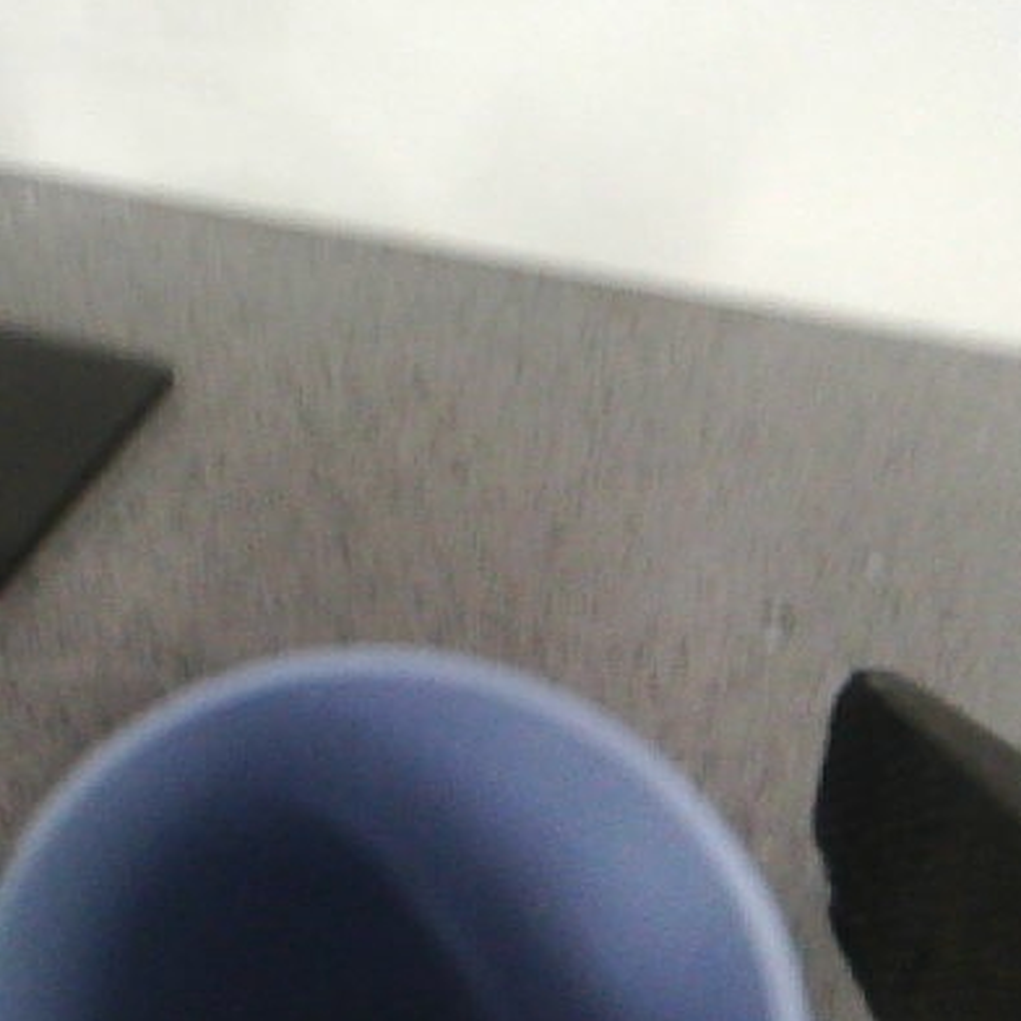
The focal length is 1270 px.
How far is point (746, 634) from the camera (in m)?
0.311
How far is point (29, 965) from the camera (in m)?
0.138
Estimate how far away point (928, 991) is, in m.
0.090
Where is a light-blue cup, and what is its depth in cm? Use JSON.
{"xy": [358, 858], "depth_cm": 17.8}
